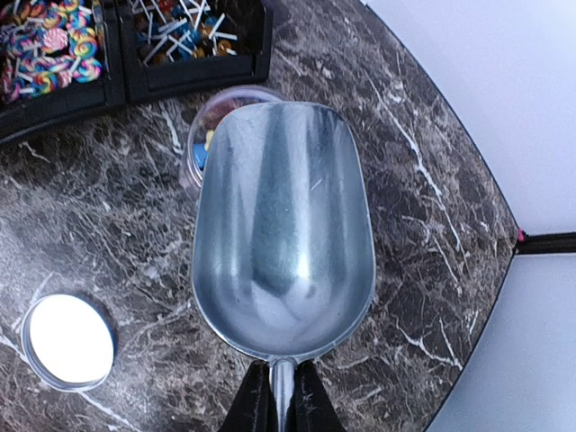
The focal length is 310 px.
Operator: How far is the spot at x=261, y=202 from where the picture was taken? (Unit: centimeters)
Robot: 11.8 centimeters from the camera.
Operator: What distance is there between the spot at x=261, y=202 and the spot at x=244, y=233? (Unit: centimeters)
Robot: About 1.4 centimeters apart.
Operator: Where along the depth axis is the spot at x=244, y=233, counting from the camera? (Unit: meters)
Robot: 0.112 meters.
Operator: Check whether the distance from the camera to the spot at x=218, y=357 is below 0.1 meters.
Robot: nope
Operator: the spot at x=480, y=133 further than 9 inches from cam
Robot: yep
